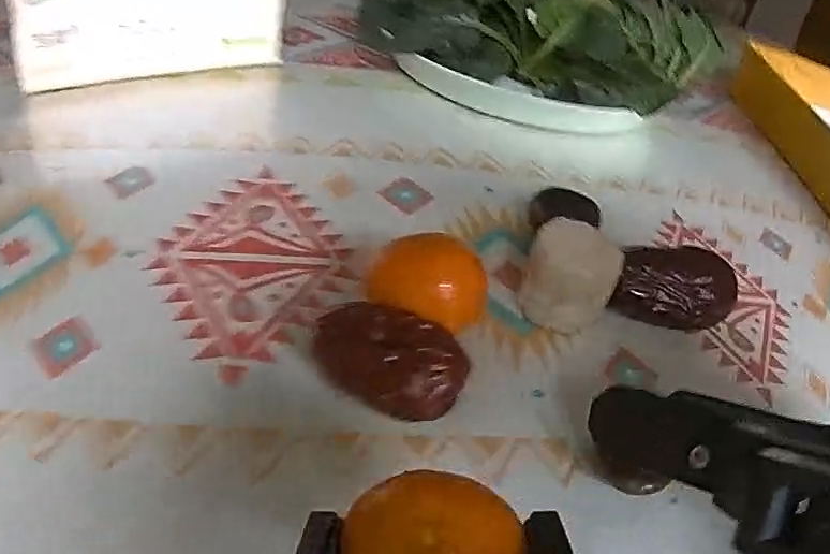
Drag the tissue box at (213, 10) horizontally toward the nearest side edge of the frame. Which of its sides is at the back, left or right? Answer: right
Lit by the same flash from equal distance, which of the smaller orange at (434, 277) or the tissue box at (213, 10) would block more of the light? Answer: the tissue box
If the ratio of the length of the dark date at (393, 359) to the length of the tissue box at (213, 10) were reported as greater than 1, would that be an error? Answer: yes
